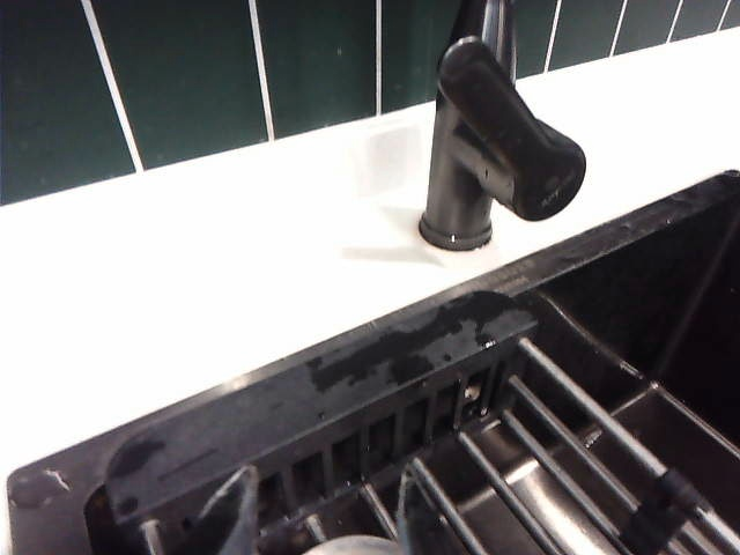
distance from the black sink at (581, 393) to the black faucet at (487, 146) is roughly 0.126 metres
